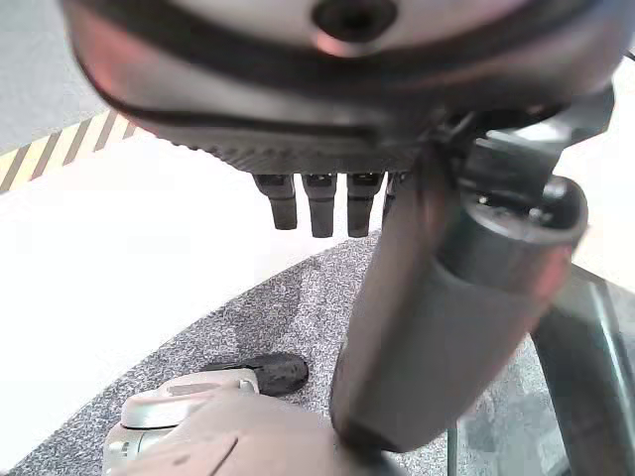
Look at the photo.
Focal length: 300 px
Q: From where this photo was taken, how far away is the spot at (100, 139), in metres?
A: 0.66 m
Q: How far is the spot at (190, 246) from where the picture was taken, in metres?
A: 0.62 m
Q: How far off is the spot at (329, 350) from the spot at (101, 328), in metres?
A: 0.42 m
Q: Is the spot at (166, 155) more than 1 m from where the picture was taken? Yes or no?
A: No
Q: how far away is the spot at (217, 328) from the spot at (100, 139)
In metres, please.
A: 0.49 m
